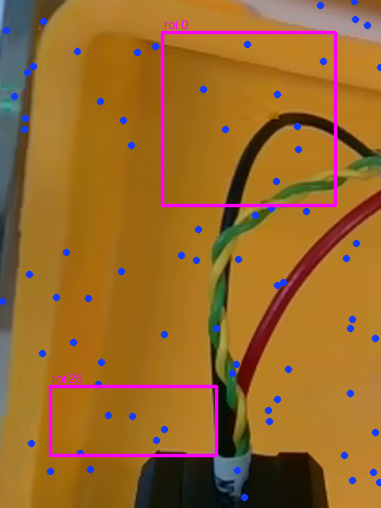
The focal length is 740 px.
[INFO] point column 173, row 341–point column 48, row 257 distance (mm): 102
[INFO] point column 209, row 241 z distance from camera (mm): 330
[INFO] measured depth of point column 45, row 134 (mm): 252
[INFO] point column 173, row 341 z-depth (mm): 356
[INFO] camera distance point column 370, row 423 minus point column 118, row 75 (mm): 77
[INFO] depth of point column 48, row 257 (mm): 273
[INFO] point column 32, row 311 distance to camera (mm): 285
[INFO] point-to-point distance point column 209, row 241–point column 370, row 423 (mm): 116
